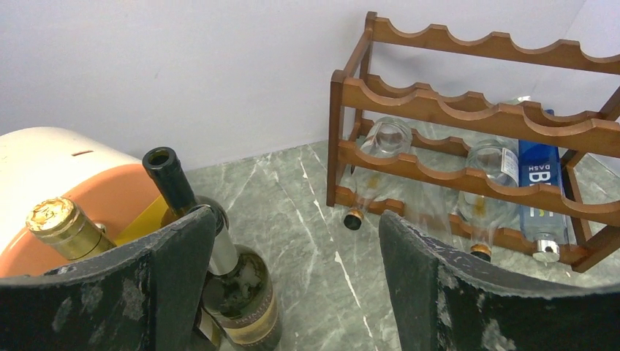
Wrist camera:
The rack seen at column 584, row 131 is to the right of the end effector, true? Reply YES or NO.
YES.
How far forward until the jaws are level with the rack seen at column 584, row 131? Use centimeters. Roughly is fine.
Roughly 18cm.
